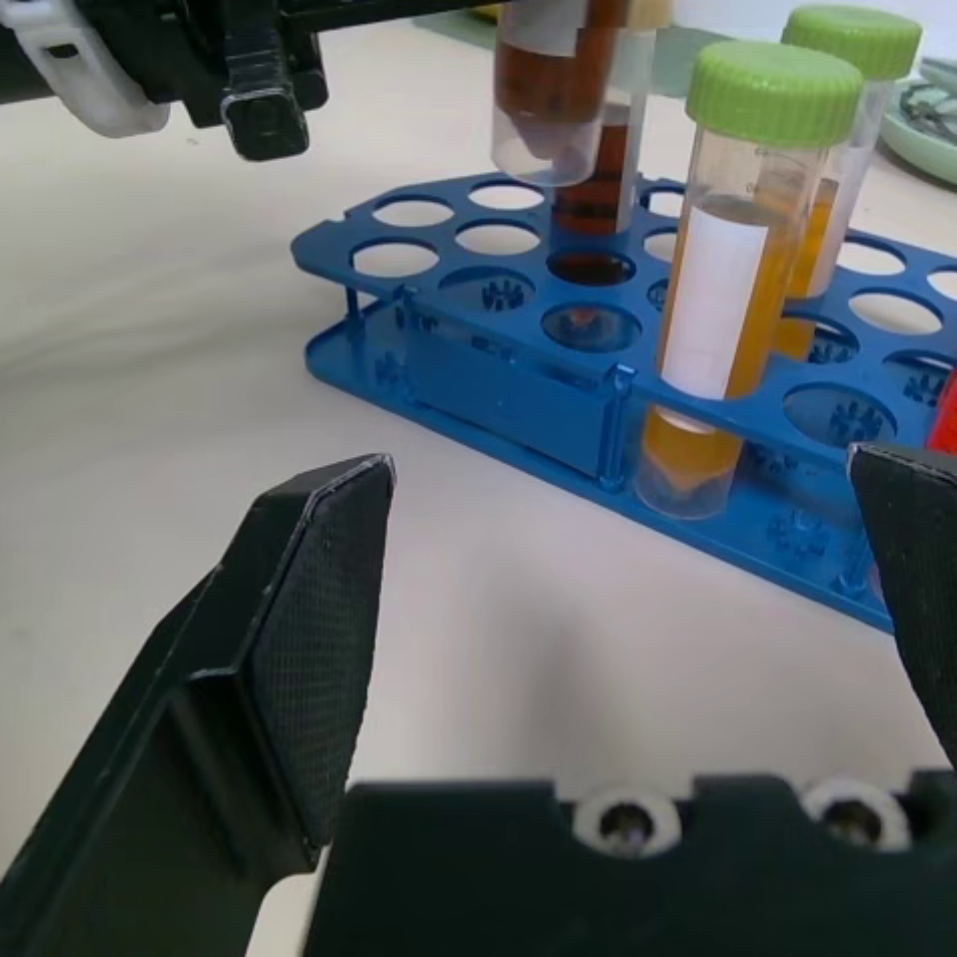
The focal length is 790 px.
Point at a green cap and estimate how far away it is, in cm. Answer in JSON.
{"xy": [781, 95], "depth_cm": 14.3}
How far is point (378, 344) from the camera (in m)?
0.26
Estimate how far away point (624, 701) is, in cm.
17.3
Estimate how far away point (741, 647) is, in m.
0.19
